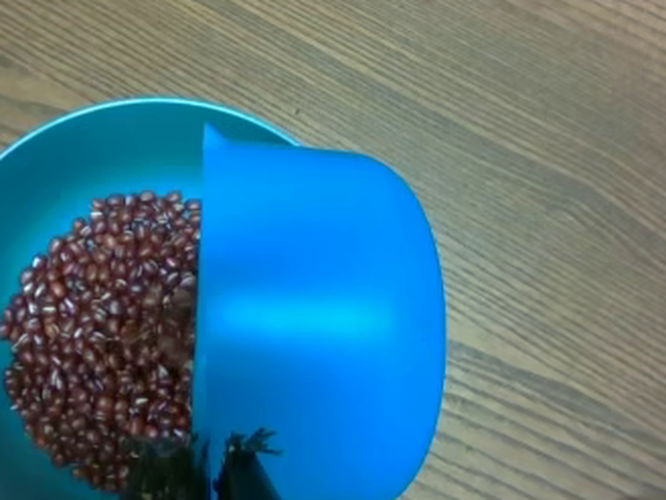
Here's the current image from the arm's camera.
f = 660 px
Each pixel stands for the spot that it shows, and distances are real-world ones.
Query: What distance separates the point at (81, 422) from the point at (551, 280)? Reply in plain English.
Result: About 245 mm apart.
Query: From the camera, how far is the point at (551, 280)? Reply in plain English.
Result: Close to 364 mm.
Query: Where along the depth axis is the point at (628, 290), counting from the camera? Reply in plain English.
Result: Roughly 372 mm from the viewpoint.
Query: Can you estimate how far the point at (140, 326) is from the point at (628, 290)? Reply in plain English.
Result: Approximately 256 mm.
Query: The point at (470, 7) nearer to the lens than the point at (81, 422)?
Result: no
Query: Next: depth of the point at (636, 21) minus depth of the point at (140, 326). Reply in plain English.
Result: Roughly 150 mm.
